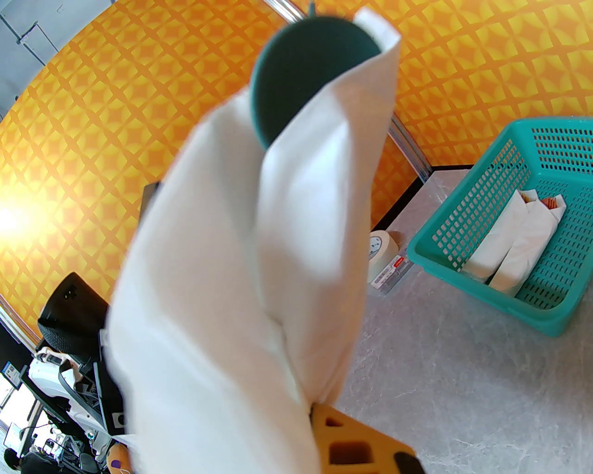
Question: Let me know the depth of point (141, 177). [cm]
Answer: 57.7 cm

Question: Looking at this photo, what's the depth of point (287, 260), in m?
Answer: 0.074 m

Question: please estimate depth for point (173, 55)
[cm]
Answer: 54.2 cm

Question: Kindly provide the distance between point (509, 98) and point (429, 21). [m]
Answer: 0.201 m

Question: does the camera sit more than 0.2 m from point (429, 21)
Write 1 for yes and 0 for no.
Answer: 1

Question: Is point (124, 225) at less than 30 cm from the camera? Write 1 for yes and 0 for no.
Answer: 0

